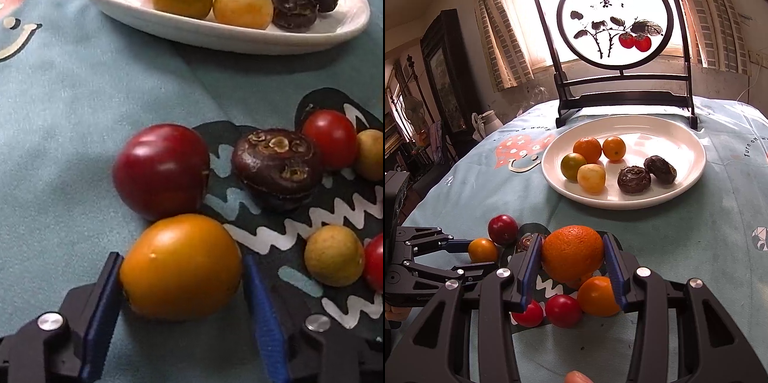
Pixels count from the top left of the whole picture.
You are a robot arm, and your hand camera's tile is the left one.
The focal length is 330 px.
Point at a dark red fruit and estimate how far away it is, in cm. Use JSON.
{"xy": [160, 171], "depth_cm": 11.7}
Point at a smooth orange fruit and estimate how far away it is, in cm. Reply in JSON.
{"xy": [180, 265], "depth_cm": 9.8}
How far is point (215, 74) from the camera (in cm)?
19.3
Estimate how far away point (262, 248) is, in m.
0.14
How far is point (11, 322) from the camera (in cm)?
10.7
